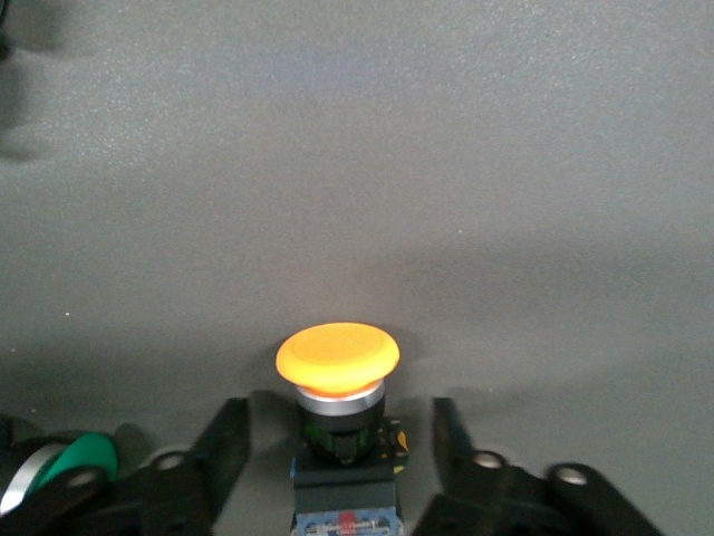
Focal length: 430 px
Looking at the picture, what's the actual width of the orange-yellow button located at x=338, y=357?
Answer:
about 1.5 inches
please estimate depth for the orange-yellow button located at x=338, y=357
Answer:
about 5.3 inches
